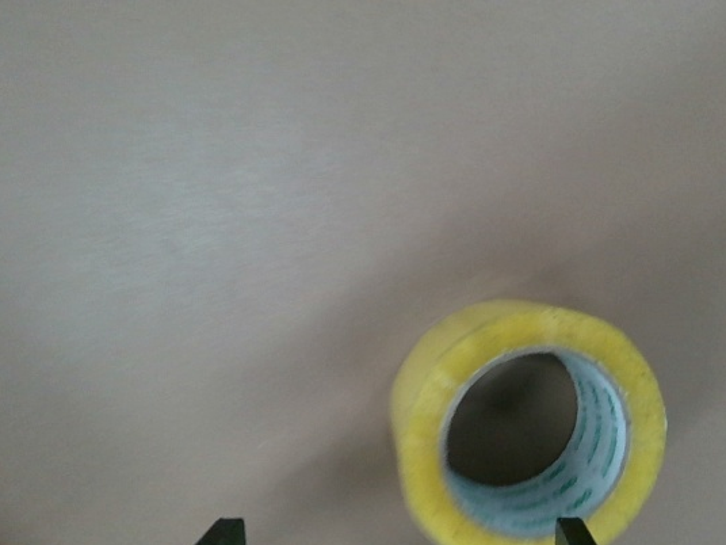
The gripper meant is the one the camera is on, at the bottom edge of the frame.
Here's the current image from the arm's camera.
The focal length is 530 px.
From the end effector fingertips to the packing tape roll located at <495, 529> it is 5.0 centimeters.
